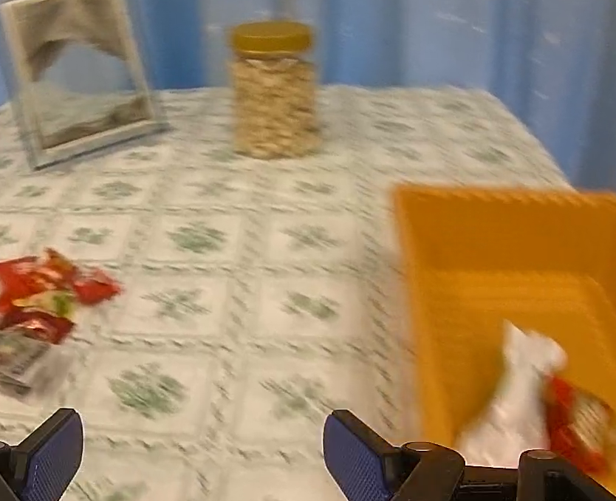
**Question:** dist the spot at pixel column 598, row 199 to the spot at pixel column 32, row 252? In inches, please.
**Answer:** 19

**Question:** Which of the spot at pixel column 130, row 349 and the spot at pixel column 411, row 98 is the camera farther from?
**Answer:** spot at pixel column 411, row 98

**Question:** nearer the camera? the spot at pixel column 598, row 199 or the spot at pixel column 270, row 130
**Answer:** spot at pixel column 598, row 199

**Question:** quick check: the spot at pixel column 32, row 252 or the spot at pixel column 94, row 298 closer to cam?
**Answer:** spot at pixel column 94, row 298

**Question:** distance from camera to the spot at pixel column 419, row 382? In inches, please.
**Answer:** 10

